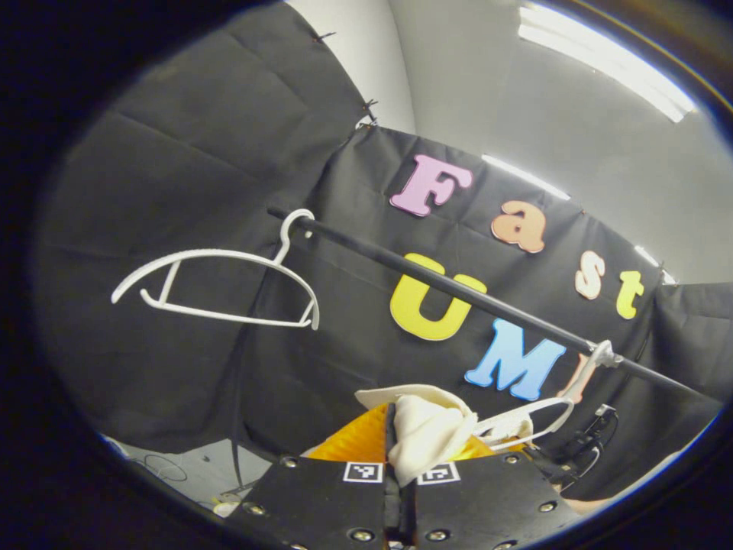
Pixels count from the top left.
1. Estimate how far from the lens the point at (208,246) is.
0.744 m.
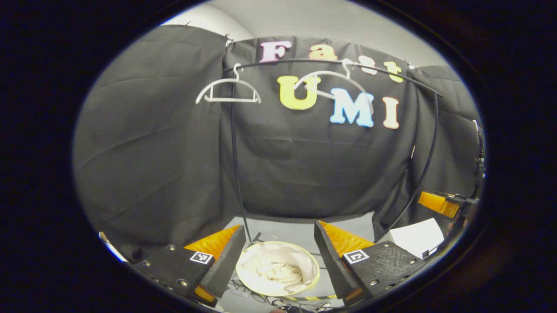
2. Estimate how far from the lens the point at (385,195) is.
1.092 m.
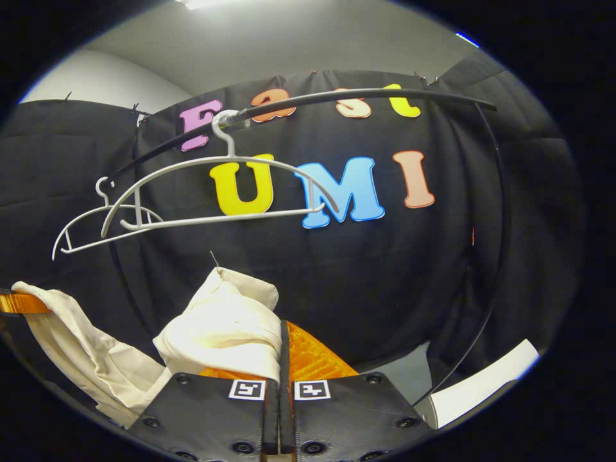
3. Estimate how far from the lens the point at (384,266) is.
0.933 m.
